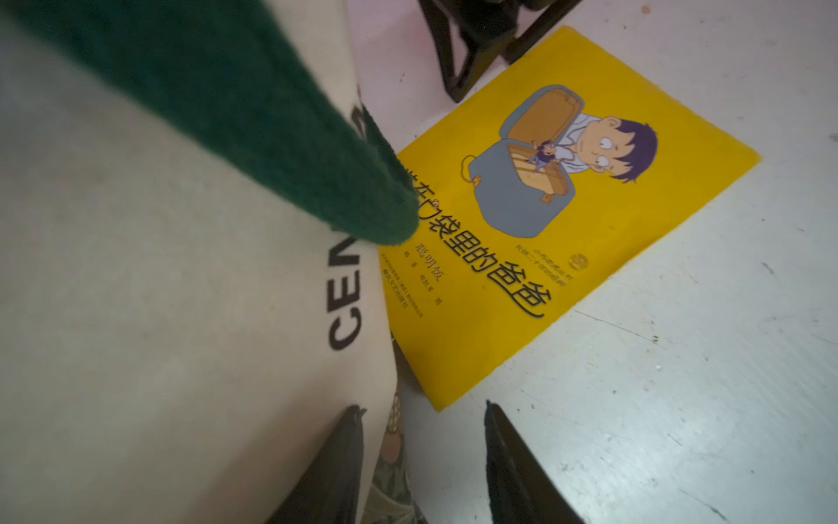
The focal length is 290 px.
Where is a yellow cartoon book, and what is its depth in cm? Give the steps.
Position in the image: (567, 227)
Opposite edges: (459, 106), (599, 285)
Apparent size = √((599 - 459)² + (285 - 106)²) = 227 px
Real size ≈ 15.0 cm
Depth = focal length × real size / apparent size = 290 × 15.0 / 227 = 19.2 cm
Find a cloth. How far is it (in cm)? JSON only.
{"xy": [135, 271], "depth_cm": 5.1}
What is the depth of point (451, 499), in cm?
15.4
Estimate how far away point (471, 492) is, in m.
0.15
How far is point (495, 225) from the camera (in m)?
0.19
